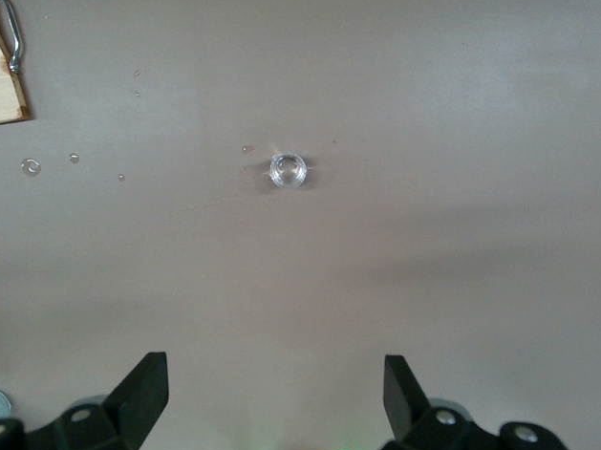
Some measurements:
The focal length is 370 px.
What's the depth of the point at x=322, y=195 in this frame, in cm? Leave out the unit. 56.7
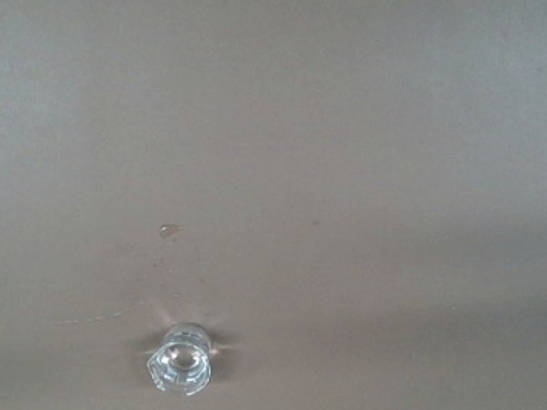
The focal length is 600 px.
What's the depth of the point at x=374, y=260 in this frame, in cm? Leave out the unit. 53.3
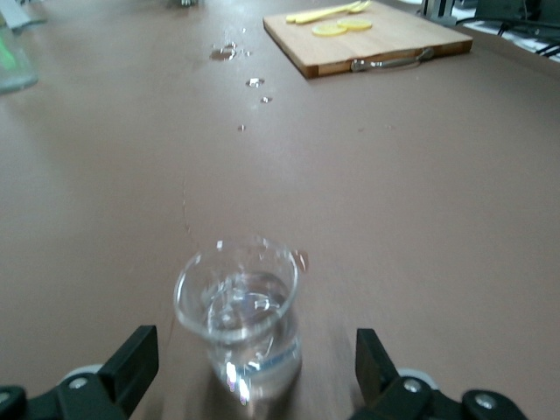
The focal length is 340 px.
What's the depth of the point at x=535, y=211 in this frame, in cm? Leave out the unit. 22.5
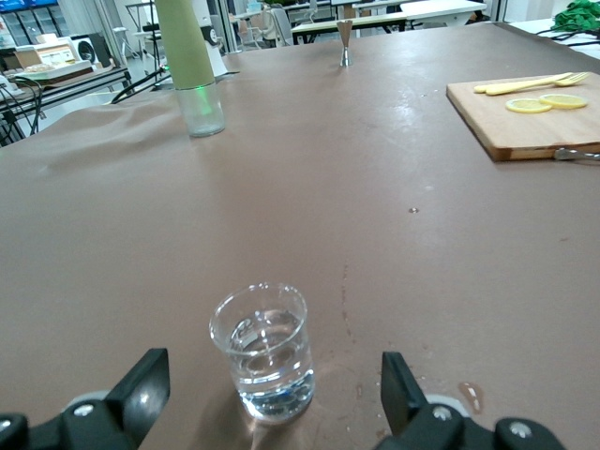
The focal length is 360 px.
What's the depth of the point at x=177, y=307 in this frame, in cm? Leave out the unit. 27.5
